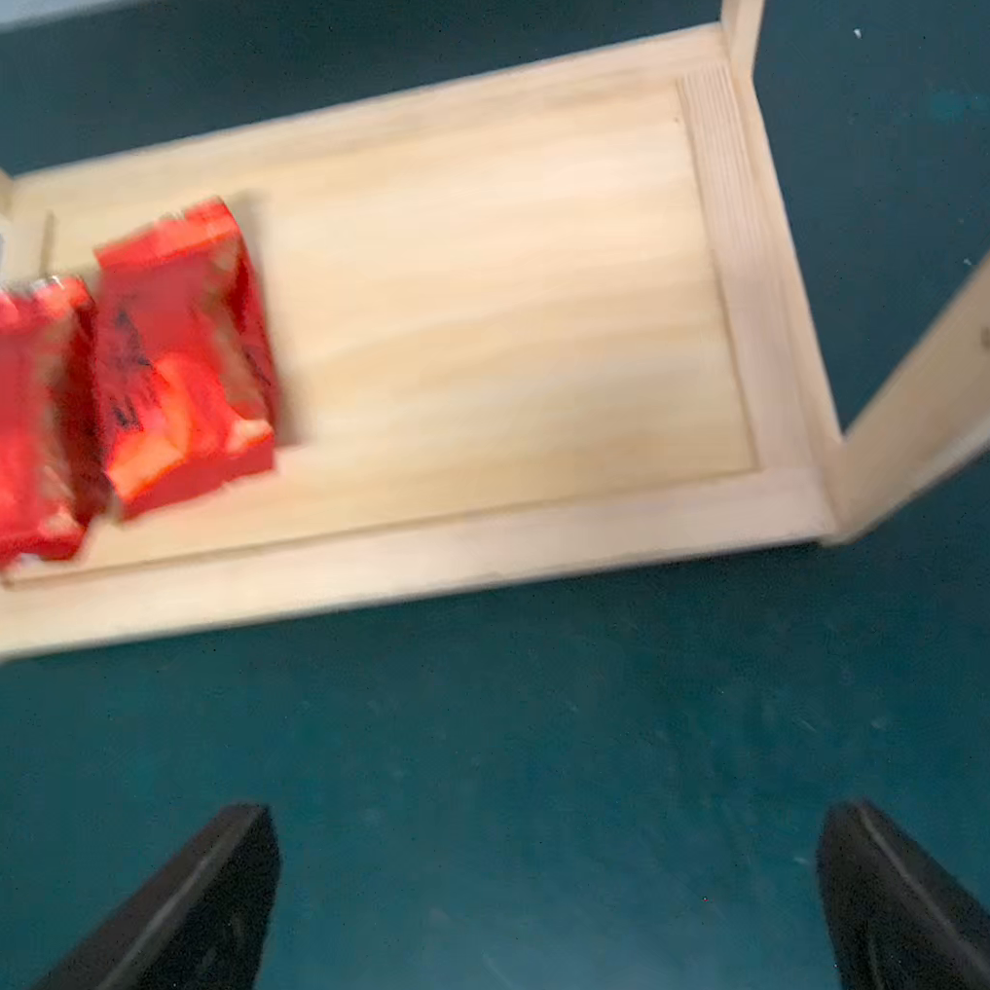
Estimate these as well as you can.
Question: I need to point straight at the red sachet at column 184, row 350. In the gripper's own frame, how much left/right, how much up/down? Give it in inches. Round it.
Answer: 5 inches left; 1 inch up

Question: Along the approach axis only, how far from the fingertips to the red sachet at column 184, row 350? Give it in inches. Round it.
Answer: approx. 6 inches

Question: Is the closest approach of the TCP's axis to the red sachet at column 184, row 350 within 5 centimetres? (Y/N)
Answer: N

